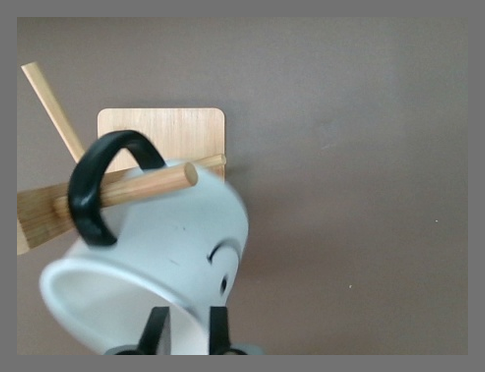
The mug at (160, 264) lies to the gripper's left.
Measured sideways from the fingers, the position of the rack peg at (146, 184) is 1.8 cm left.
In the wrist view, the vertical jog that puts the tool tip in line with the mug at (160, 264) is 2.5 cm up.
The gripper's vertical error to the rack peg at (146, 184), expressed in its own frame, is 6.3 cm up.
